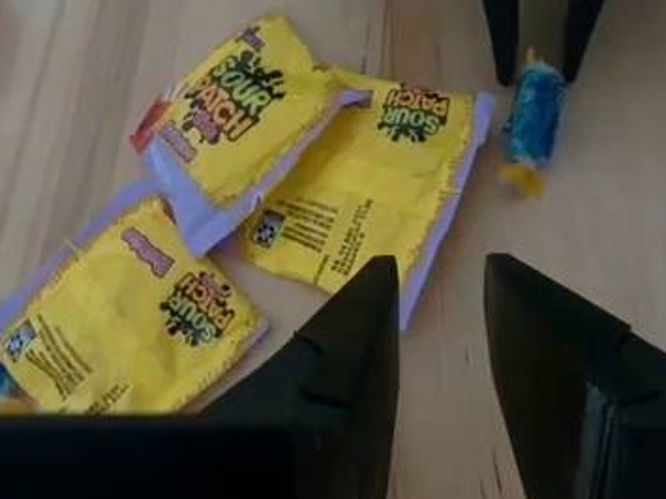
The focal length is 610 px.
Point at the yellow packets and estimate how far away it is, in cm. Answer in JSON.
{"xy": [357, 182], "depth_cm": 19.9}
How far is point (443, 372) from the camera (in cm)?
18.1
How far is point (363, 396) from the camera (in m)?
0.062
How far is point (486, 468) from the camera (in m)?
0.169
